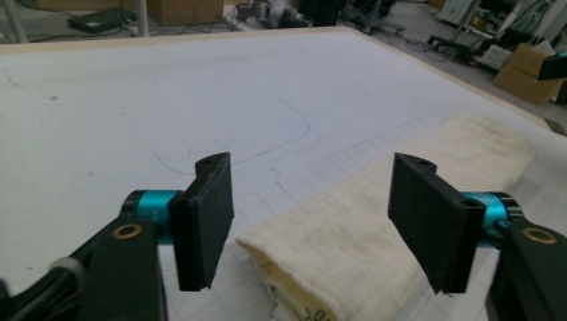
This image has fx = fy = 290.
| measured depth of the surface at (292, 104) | 0.31 m |
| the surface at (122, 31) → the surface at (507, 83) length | 3.09 m |
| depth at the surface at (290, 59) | 0.41 m |
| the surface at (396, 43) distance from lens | 2.97 m |
